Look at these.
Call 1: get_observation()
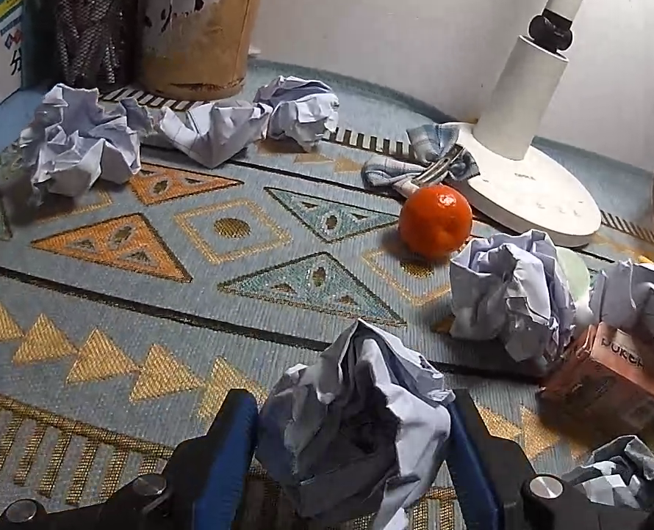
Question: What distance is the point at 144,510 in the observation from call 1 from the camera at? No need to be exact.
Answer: 68mm

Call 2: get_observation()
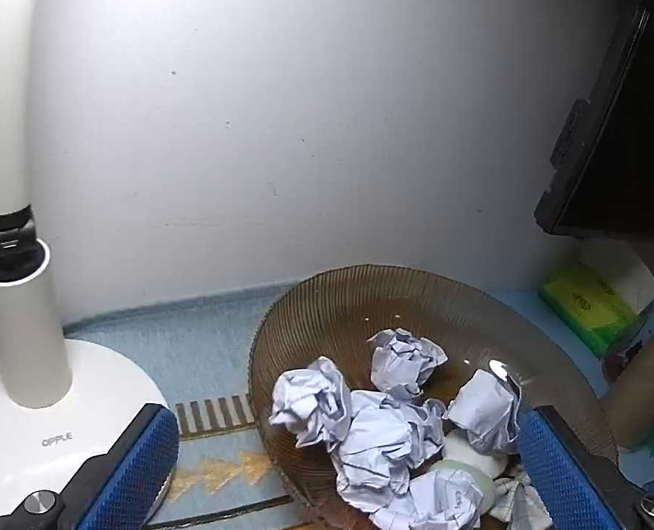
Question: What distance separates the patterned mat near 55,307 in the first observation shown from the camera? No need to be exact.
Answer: 166mm

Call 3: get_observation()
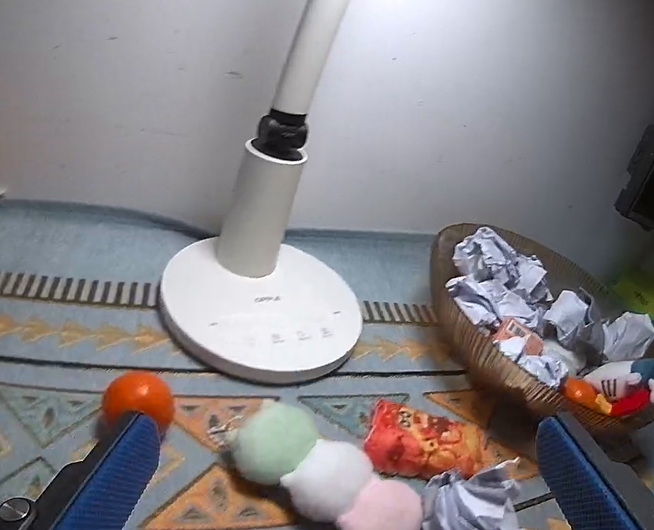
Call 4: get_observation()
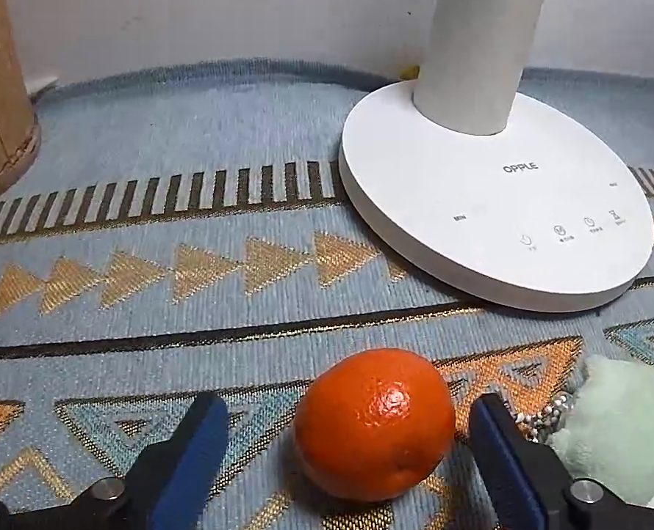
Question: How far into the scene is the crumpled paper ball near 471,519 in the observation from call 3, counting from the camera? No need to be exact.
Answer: 196mm

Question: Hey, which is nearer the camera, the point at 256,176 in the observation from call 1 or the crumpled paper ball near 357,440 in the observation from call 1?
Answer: the crumpled paper ball near 357,440 in the observation from call 1

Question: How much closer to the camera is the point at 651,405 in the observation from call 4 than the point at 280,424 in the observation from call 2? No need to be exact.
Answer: 135mm

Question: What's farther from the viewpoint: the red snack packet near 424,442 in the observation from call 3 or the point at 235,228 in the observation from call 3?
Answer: the point at 235,228 in the observation from call 3

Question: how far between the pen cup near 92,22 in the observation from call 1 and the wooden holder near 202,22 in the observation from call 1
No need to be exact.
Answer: 94mm

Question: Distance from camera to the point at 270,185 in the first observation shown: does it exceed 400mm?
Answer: no

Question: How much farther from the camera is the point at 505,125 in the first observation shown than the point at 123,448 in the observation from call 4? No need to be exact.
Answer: 223mm

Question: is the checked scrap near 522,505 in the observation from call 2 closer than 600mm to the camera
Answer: yes

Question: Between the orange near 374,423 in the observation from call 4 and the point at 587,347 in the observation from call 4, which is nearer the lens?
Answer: the orange near 374,423 in the observation from call 4

